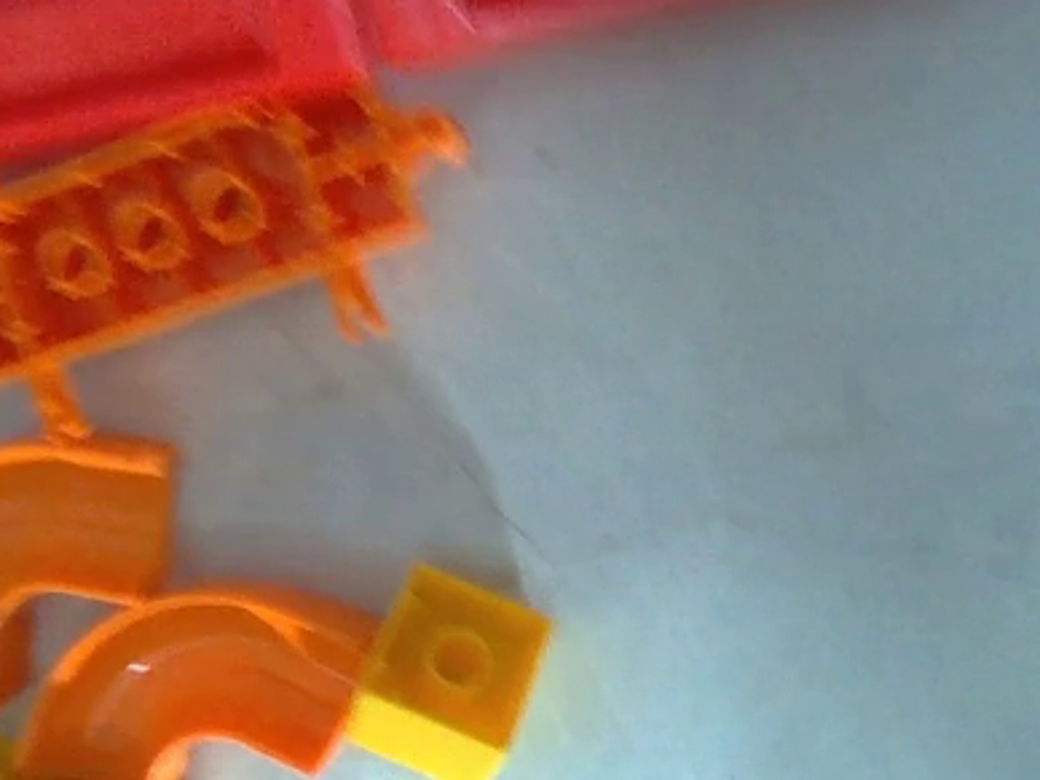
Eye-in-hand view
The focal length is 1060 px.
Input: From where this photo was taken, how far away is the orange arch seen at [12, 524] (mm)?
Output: The camera is 222 mm from the orange arch seen at [12, 524].
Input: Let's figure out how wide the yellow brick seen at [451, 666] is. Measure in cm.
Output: Around 3.2 cm across.
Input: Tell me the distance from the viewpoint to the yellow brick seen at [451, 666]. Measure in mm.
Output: Roughly 210 mm from the viewpoint.
